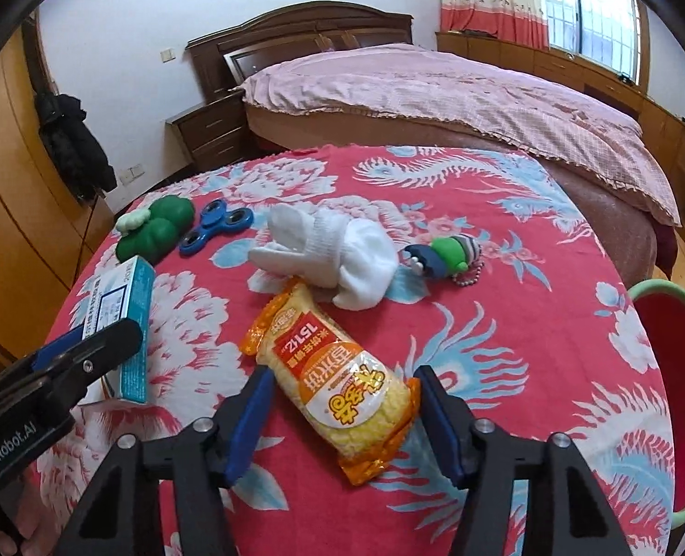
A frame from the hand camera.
> please estimate depth for the red floral cloth located at x=501, y=348
Give it in m.
Estimated at 0.126 m.
> What's the additional depth of the spot at x=321, y=113 compared with the spot at x=200, y=241, in m?
That's about 0.715 m.
> Quick one: the spot at x=314, y=157 or the orange snack packet located at x=342, y=383, which is farther out from the camera?
The spot at x=314, y=157 is the more distant one.
> How far from the camera would you say the spot at x=286, y=441 is, in m?
About 0.111 m from the camera.
